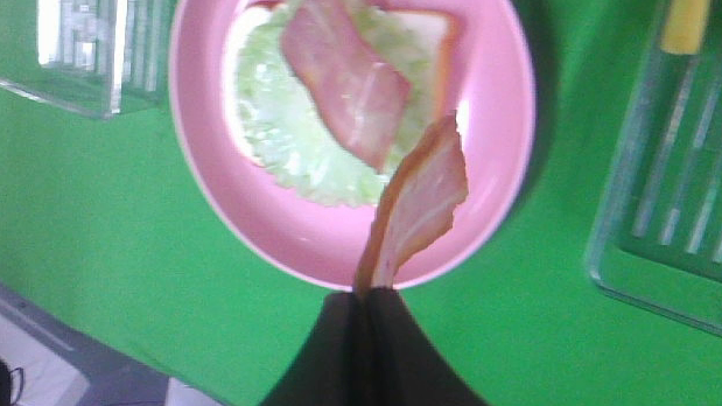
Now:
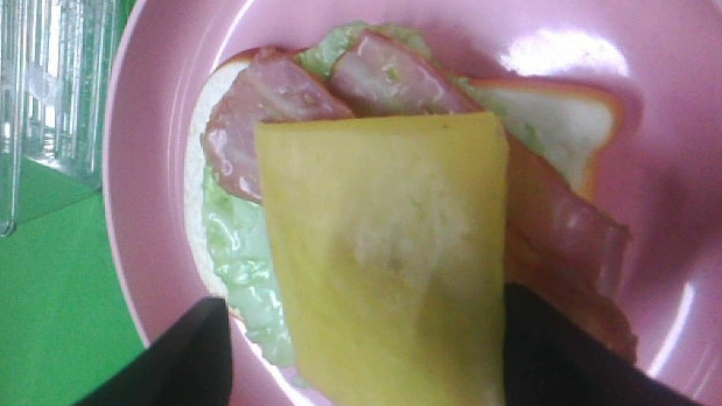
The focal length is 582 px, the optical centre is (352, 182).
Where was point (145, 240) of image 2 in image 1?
[197, 123]
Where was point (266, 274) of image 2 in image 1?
[275, 130]
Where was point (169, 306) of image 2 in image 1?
[213, 163]
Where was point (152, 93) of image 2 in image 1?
[200, 30]
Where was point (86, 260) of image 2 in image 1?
[146, 154]
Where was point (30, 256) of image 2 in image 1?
[103, 158]
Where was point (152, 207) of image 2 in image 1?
[200, 102]
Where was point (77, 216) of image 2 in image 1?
[139, 124]
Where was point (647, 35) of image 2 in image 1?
out of view
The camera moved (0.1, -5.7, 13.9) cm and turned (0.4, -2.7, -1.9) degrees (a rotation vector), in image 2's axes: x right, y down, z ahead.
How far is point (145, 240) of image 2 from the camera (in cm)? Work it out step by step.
Match in image 1: (197, 123)
Lens distortion: small
With the camera's turn undone = (197, 123) rotated by (-0.4, 2.7, 1.9) degrees = (228, 123)
Parallax in y = 123 - 240 = -117 px
Pixels from centre = 123 - 182 = -59 px
Depth = (focal length · move down - pixels from centre · move ahead) / parallax = (582 · (-5.7) - (-59) · 13.9) / (-117) = (-3317.4 - (-820.1)) / (-117) = -2497.3 / (-117) = 21.3 cm
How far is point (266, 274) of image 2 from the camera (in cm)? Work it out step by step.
Match in image 1: (275, 130)
Lens distortion: small
With the camera's turn undone = (275, 130) rotated by (-0.4, 2.7, 1.9) degrees = (304, 132)
Parallax in y = 132 - 274 = -142 px
Pixels from centre = 132 - 182 = -50 px
Depth = (focal length · move down - pixels from centre · move ahead) / parallax = (582 · (-5.7) - (-50) · 13.9) / (-142) = (-3317.4 - (-695)) / (-142) = -2622.4 / (-142) = 18.5 cm
